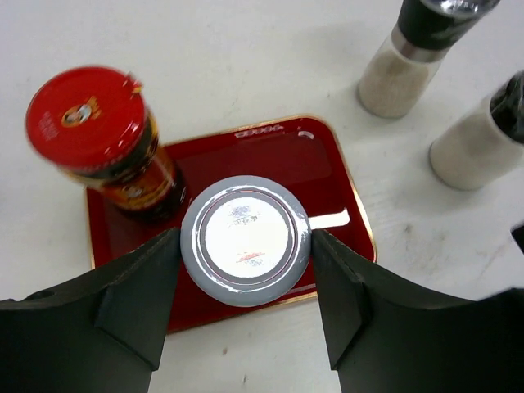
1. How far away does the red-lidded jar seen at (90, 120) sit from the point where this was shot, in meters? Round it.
0.17
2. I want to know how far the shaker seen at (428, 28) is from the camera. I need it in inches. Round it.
9
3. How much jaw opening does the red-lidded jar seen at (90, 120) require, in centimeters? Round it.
6
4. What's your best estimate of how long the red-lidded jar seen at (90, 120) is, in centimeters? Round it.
13
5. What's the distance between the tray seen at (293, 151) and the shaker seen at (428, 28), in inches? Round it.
6
